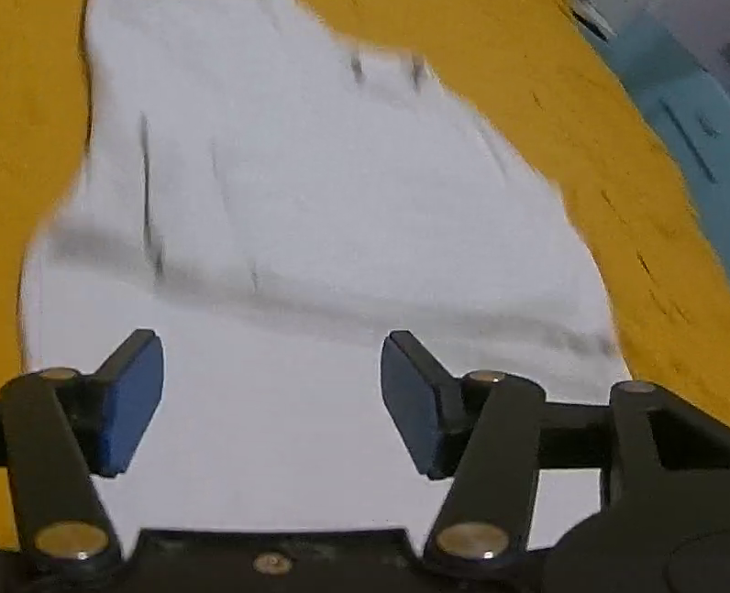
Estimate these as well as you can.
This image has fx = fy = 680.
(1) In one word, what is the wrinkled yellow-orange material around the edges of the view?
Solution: Fabric
(2) pixel (355, 337) further from lens than pixel (568, 60)
Format: JSON
Solution: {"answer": false}
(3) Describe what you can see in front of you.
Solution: A large piece of white cloth, which looks like a garment, is spread out on a wrinkled mustard-yellow fabric surface. My dark gripper, with blue pads on its fingers, is at the bottom of the view. Something light blue is partly visible at the upper right.
(4) I'd like to know the distance between pixel (341, 364) and the white T-shirt @ (312, 205). Use inches. Roughly is fine. Format: JSON
Solution: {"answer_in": 5}
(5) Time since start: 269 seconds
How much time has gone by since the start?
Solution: 269 seconds have gone by since the start.
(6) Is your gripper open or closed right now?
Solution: My gripper is open.
